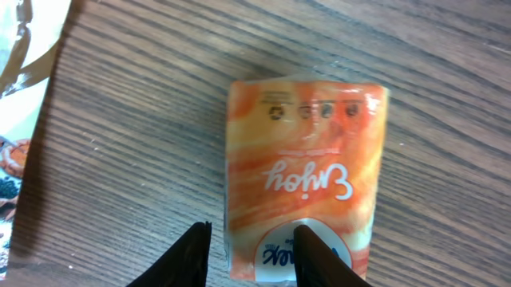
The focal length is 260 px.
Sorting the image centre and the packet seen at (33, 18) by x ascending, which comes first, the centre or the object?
the object
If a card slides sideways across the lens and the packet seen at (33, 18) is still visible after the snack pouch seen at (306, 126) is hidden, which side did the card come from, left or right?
right
